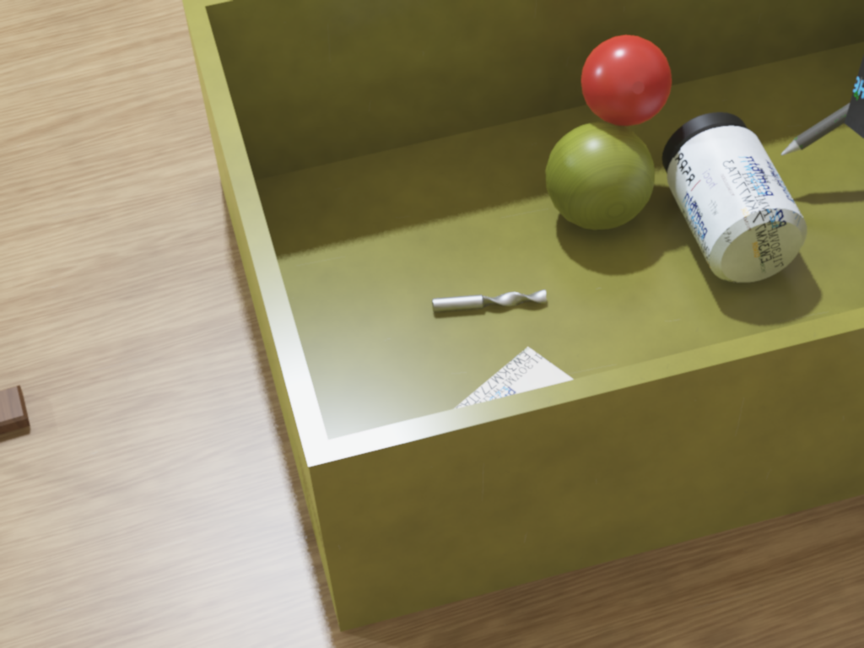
### the jar, width
[A] 7 cm
[B] 23 cm
[C] 13 cm
A

### real length of the jar?
[A] 18 cm
[B] 12 cm
[C] 5 cm
[D] 8 cm
B

### How far away from the viewer does the drill bit sit?
[A] 117 cm
[B] 206 cm
A

